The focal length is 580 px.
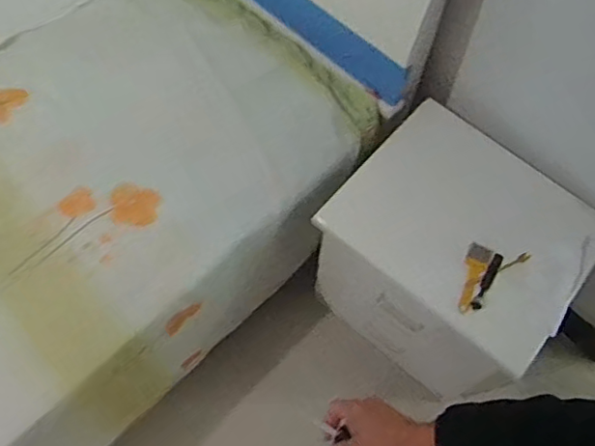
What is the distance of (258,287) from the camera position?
4.792 ft

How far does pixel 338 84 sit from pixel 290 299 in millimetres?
582

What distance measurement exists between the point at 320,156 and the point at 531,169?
0.421 metres

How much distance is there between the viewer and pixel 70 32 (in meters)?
1.220

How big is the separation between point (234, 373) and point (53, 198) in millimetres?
693

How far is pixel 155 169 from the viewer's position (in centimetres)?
106.6

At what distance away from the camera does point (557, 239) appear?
1082 mm

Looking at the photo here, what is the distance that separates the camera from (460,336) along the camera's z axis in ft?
3.393

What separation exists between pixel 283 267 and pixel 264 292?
82mm

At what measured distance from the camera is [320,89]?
1.150 meters

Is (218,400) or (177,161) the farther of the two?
(218,400)

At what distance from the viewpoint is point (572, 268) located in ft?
3.588

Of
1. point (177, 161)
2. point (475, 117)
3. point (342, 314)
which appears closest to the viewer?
point (177, 161)

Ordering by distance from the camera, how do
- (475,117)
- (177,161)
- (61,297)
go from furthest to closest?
1. (475,117)
2. (177,161)
3. (61,297)

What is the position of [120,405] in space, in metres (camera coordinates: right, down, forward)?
(-0.394, 0.408, 1.315)

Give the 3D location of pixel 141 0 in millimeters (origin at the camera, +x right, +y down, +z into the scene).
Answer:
(-328, -469, 1242)

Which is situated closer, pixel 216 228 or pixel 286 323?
pixel 216 228

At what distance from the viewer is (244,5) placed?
4.132ft

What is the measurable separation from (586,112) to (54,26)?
3.522 feet

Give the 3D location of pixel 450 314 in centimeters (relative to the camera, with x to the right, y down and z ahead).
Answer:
(27.3, 16.3, 102.3)

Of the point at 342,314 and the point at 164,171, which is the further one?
the point at 342,314

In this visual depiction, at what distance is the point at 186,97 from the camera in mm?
1134

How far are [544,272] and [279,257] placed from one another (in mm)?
621
